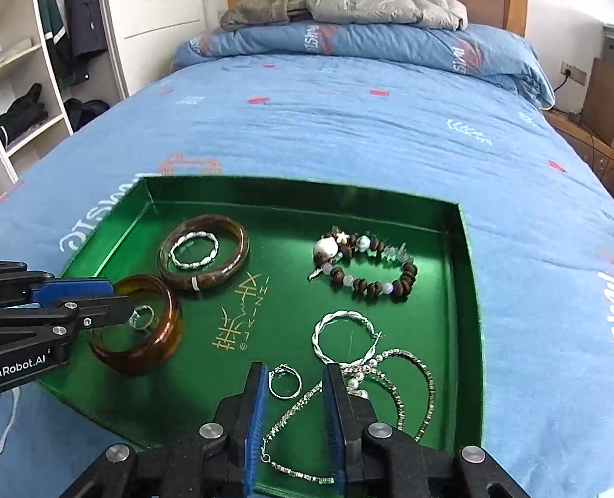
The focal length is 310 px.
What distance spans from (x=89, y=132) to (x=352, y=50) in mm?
910

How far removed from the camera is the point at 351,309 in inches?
7.86

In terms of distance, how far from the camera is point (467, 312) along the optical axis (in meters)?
0.171

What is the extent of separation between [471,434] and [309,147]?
1.156ft

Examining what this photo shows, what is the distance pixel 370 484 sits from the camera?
2.29 inches

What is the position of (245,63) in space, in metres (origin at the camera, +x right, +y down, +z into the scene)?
(-0.205, -0.663, 0.938)

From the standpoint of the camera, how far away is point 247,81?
2.299 ft

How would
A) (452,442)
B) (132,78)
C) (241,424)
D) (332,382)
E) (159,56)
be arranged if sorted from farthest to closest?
1. (159,56)
2. (132,78)
3. (452,442)
4. (332,382)
5. (241,424)

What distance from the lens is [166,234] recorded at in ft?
0.864

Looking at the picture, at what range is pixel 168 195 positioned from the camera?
0.950 ft

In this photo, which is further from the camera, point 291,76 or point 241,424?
point 291,76

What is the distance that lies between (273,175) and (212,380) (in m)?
0.227

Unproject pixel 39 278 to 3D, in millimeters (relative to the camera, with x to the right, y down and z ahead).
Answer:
(-162, 11, 136)

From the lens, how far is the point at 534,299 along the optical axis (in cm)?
20.4

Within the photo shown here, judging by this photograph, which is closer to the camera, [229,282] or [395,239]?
[229,282]

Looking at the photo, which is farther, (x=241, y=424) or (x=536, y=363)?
(x=536, y=363)

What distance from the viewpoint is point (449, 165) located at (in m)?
0.364

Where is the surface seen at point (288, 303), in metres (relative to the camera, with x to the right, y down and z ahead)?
(-0.013, 0.036, 0.205)

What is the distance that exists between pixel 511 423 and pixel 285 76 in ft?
2.718

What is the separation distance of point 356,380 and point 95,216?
1.077 ft

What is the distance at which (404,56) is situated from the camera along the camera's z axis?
931 mm

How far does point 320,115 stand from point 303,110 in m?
0.039

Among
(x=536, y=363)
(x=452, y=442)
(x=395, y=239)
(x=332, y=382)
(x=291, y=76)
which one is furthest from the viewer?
(x=291, y=76)
